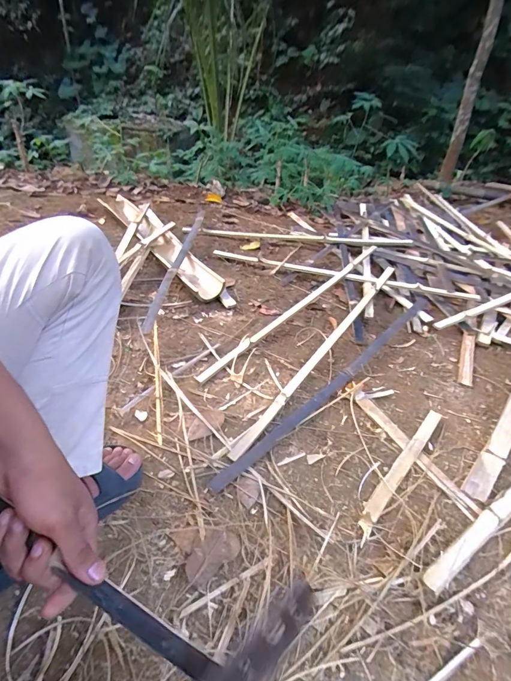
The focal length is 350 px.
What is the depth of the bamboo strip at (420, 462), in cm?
72.4
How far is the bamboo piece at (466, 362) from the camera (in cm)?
97.0
